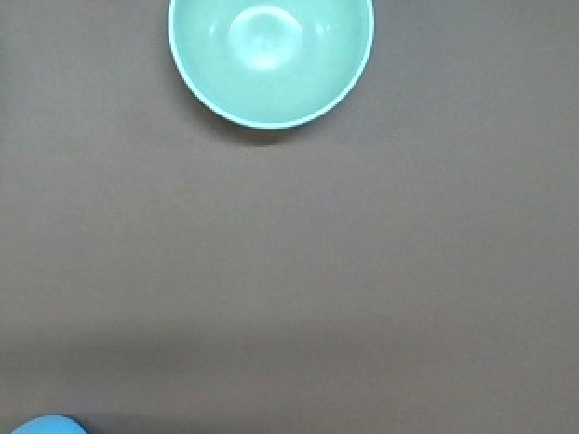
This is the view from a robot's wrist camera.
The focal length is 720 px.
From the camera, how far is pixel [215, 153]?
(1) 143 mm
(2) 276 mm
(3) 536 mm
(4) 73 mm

(3) 536 mm

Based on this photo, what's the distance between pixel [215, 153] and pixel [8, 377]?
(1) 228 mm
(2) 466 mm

(1) 228 mm

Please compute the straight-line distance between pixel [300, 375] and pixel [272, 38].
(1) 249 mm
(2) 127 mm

(1) 249 mm

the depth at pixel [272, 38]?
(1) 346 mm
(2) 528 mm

(2) 528 mm

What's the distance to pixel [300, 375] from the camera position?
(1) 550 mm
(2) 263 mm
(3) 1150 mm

(1) 550 mm

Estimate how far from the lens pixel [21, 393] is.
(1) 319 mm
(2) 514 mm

(2) 514 mm

